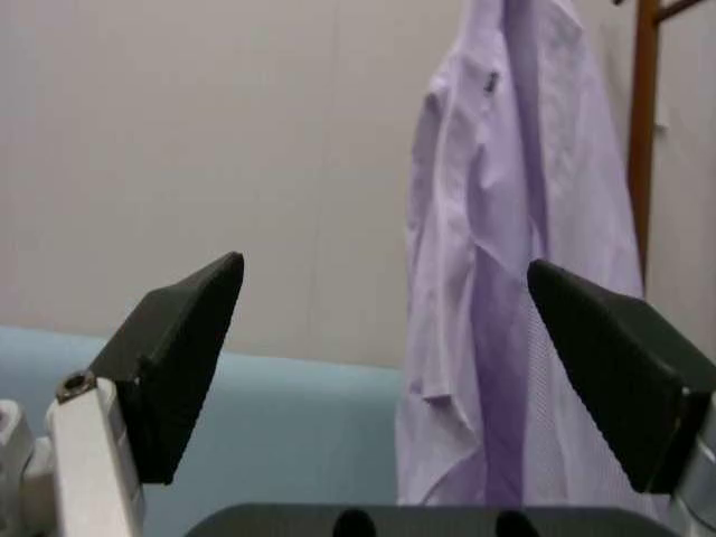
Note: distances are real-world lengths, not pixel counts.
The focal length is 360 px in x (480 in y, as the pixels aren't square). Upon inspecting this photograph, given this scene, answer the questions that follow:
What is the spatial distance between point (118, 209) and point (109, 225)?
31 millimetres

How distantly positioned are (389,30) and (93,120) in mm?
656

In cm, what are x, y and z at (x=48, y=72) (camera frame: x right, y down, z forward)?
(-64.1, -31.2, 75.1)

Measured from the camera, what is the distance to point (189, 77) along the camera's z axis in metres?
0.78

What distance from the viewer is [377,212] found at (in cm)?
83.8

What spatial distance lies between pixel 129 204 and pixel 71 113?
0.18m

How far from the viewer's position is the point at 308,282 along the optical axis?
81.4cm

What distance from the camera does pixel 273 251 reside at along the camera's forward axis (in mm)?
811

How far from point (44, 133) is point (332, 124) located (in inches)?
23.80

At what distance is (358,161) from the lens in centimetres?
82.7

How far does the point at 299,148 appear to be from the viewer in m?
0.81

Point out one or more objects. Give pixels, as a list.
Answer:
- shirt (503, 280)
- brown wooden pole (643, 122)

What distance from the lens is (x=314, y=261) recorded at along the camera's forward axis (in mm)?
817

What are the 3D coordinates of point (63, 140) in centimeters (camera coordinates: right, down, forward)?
(-61.2, -20.5, 75.2)

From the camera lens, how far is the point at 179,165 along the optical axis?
78.1 centimetres
